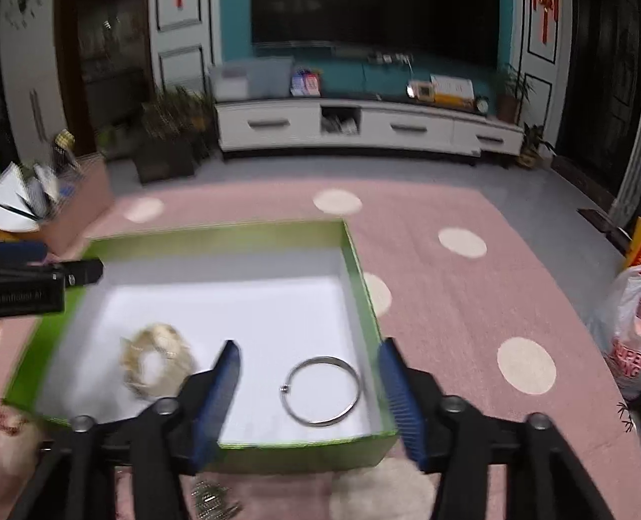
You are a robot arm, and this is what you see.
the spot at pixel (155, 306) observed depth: 29.3 centimetres
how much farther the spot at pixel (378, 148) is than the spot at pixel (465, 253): 145.9 centimetres
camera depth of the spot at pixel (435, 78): 175.0 centimetres
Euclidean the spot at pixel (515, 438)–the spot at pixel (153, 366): 27.1 centimetres
